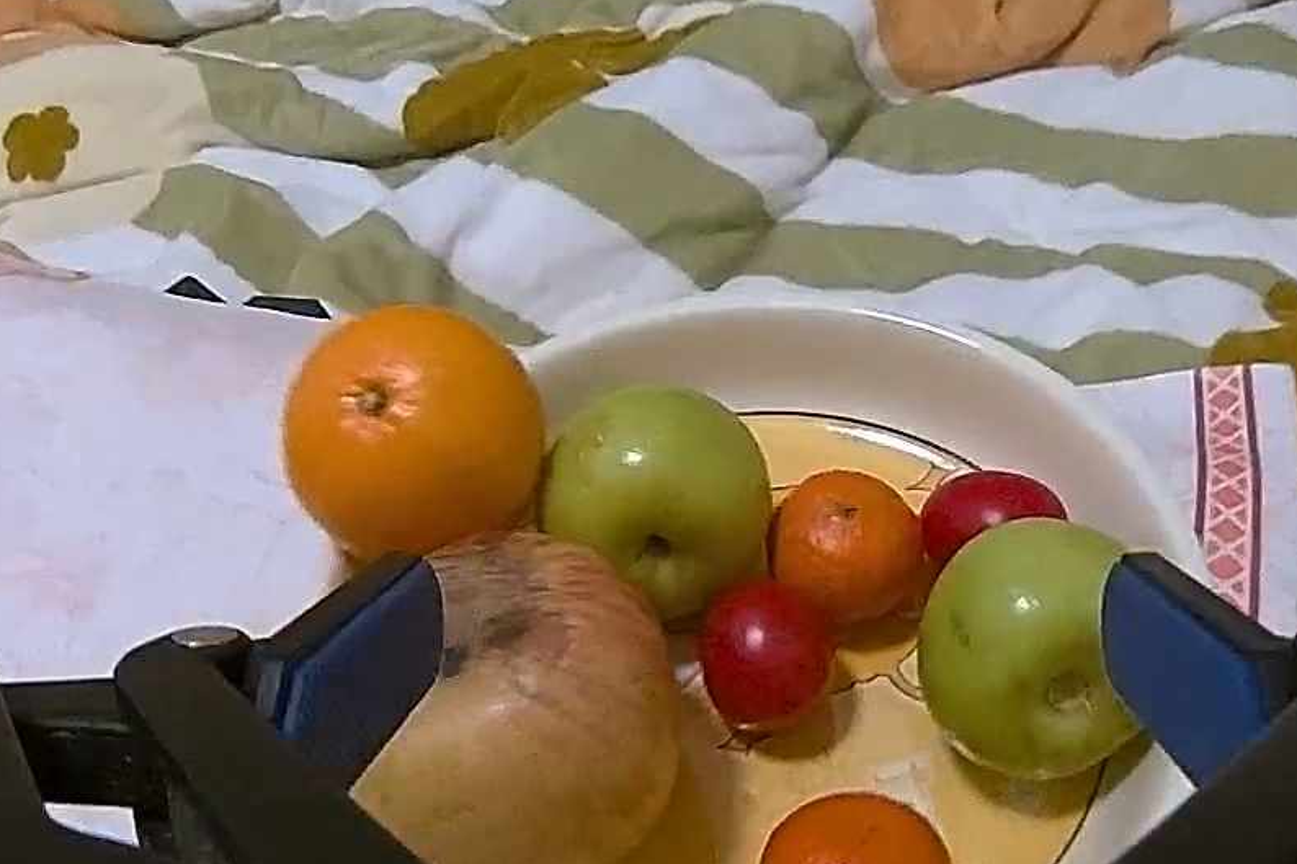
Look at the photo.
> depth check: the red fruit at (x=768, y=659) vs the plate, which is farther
Measured from the camera, the farther of the red fruit at (x=768, y=659) and the plate is the plate.
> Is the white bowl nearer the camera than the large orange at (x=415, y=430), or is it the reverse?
Depth-wise, of the white bowl and the large orange at (x=415, y=430), the nearer is the large orange.
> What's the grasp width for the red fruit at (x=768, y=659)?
The width of the red fruit at (x=768, y=659) is 29 millimetres.
